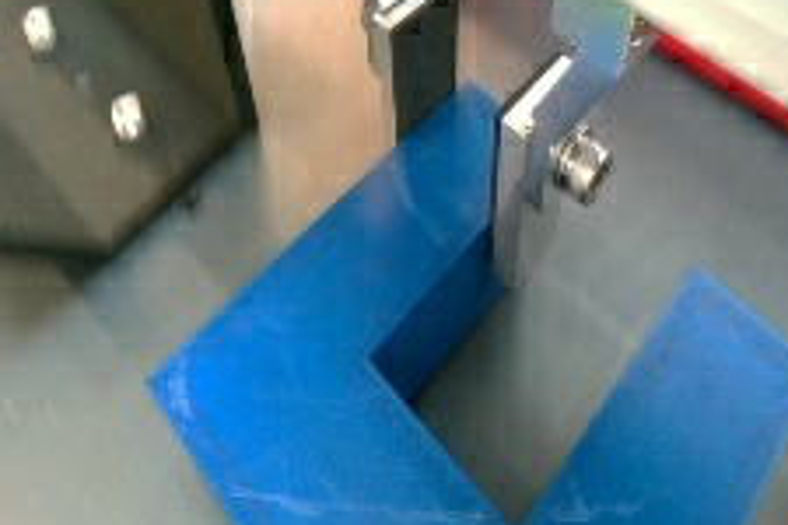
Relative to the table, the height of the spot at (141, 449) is 0.000 m.
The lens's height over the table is 0.136 m.
